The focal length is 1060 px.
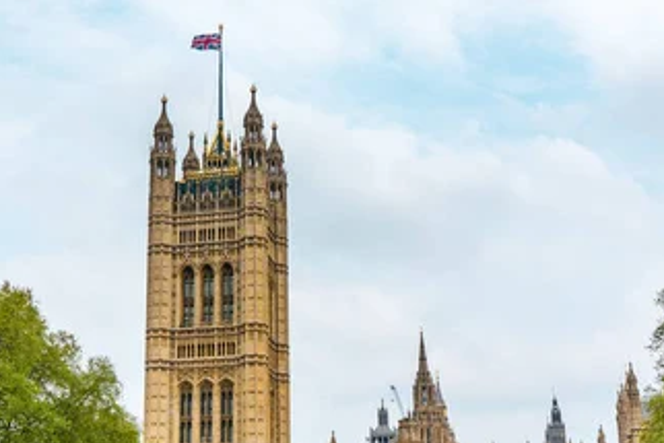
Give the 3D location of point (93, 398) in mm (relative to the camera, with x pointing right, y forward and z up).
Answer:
(-11410, 49688, -8495)

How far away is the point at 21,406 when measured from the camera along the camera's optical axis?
137ft

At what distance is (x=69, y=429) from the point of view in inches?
1801

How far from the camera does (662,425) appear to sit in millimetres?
48614

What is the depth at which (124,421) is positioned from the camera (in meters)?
51.5

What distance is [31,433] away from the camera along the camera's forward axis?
4356 centimetres

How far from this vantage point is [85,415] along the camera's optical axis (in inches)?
1897

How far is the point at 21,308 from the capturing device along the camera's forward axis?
4773 cm

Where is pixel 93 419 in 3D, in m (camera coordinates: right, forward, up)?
(-11.09, 48.27, -9.22)

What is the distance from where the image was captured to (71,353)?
171 ft

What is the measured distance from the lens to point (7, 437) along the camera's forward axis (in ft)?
142

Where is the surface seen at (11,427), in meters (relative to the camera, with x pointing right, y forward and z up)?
(-13.77, 44.26, -8.86)
